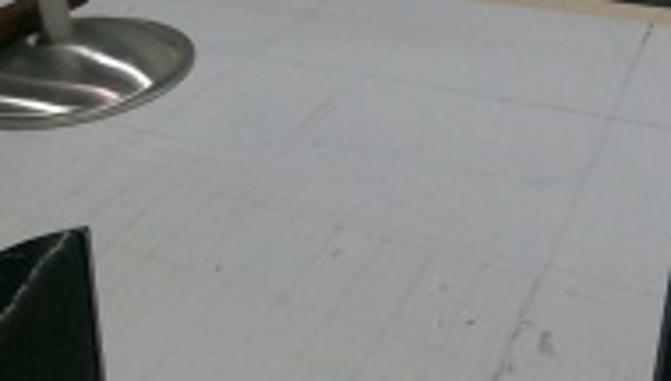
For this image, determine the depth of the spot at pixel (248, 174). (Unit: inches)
13.5
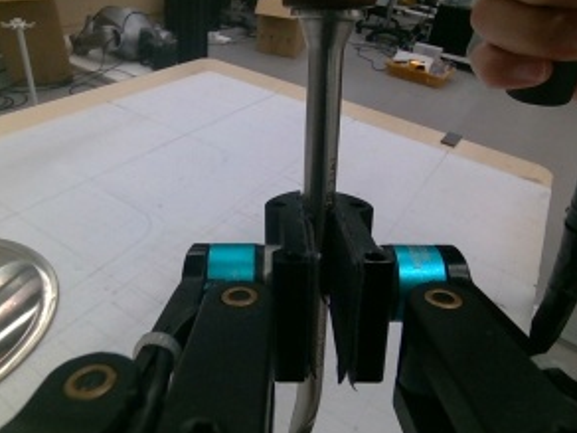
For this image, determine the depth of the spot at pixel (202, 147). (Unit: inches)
18.4
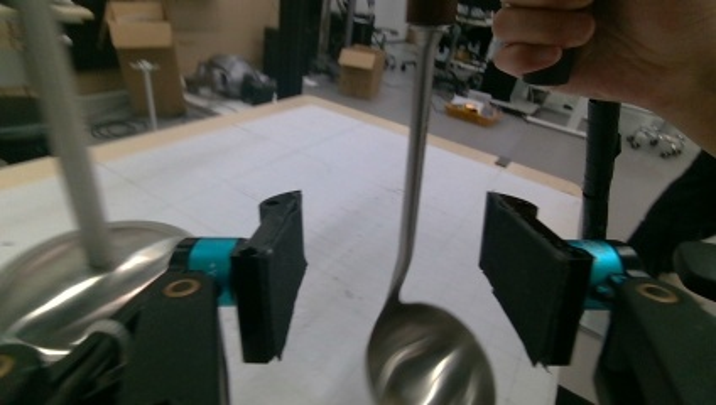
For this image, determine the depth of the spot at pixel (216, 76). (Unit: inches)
97.2
